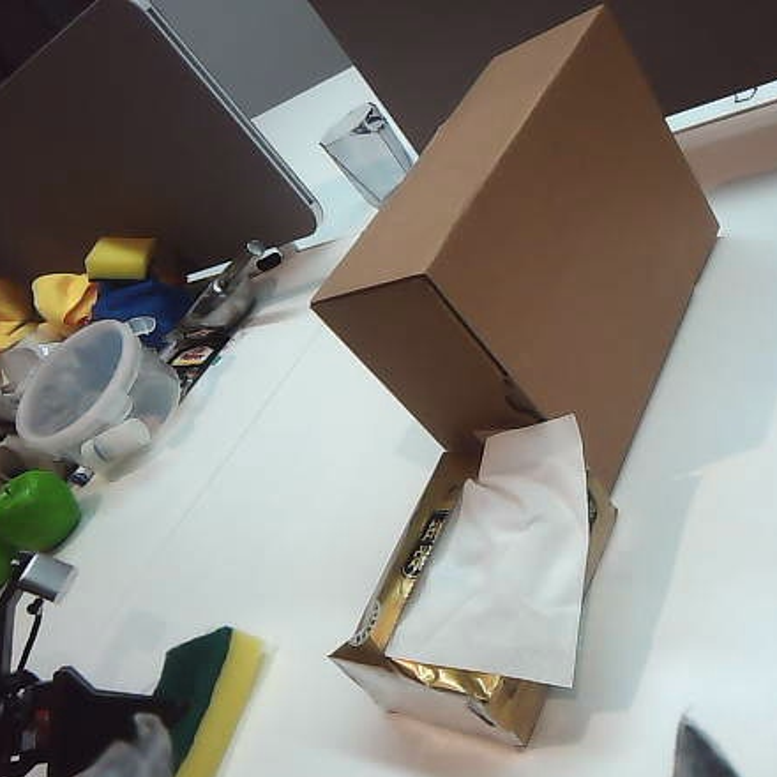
The left-right offset of the box seen at 512,292 with respect to the end effector is 0.008 m to the right.
Counting only the direction the gripper points, the box seen at 512,292 is ahead of the jaw tips by 0.304 m.
